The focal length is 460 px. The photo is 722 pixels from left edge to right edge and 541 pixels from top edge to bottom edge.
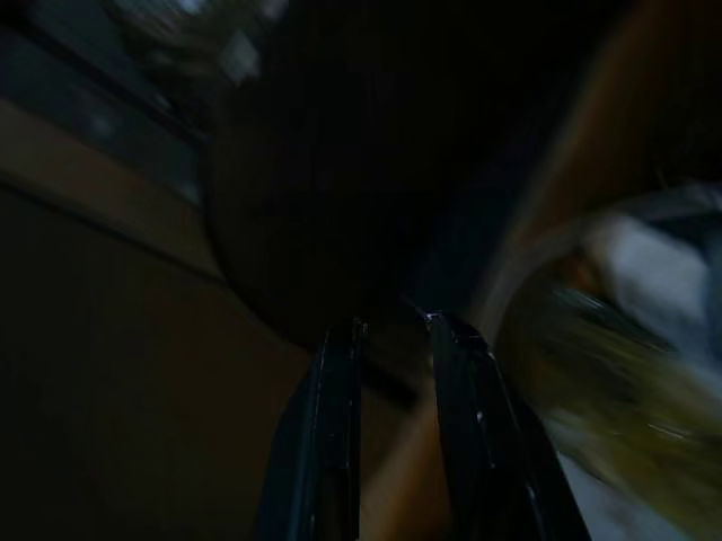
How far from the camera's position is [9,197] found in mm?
351

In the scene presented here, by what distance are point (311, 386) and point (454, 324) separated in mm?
35

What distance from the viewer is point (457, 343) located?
0.09 metres

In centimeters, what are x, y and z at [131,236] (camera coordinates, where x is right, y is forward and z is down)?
(-21.2, 41.5, -2.9)

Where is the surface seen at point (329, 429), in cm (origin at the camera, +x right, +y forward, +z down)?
(-0.6, 7.1, 2.5)

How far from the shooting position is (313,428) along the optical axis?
71mm

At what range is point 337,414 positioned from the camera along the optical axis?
7.4 cm

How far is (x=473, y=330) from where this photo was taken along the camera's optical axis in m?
0.10

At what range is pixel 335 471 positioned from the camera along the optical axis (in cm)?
6.6

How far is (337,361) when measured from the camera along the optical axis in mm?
85

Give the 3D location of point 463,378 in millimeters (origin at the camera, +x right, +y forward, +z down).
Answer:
(17, 83, 20)

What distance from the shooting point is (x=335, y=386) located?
79mm

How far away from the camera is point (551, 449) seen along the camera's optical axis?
7.1cm
